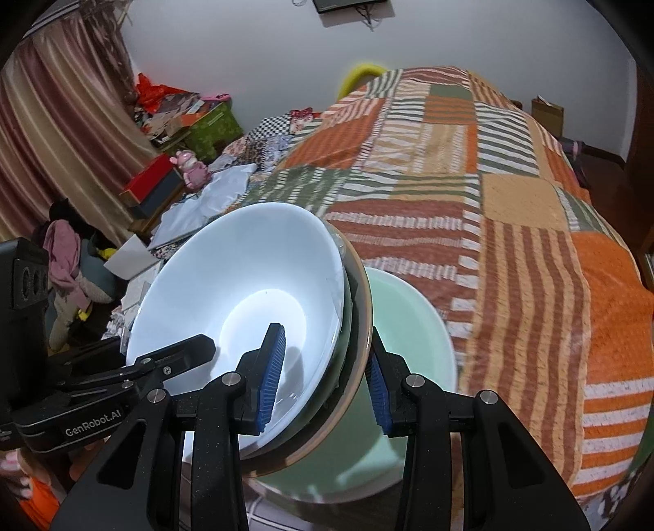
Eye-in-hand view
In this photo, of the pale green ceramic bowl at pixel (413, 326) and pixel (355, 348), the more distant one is the pale green ceramic bowl at pixel (413, 326).
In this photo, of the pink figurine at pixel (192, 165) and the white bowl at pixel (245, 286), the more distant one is the pink figurine.
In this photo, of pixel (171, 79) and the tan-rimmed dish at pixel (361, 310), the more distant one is pixel (171, 79).
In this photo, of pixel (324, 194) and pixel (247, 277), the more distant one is pixel (324, 194).
